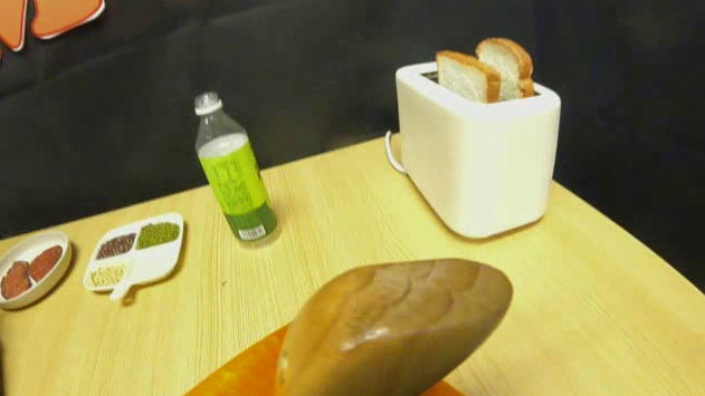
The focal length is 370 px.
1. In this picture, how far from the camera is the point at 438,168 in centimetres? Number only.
37.1
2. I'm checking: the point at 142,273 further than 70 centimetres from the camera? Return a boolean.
false
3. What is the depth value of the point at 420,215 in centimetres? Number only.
43.6
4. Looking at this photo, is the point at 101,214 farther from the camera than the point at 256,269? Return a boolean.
true
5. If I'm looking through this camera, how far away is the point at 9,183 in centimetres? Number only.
49.2
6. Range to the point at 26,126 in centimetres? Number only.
45.3
